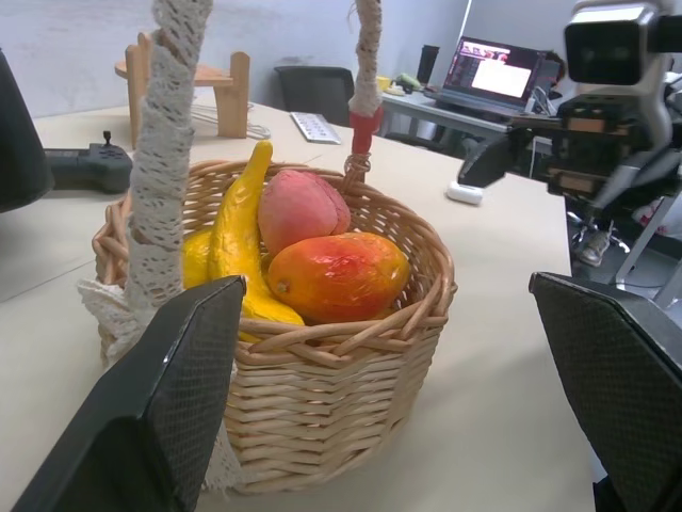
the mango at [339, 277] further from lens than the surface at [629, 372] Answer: Yep.
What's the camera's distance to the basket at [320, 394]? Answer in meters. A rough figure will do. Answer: Approximately 0.17 meters.
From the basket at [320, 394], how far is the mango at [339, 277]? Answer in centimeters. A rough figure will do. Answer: Approximately 5 centimeters.
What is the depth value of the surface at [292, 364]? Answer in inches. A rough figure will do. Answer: Approximately 6 inches.
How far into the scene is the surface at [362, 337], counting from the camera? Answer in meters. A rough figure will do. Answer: Approximately 0.16 meters.
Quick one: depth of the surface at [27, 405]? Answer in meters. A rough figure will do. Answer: Approximately 0.23 meters.
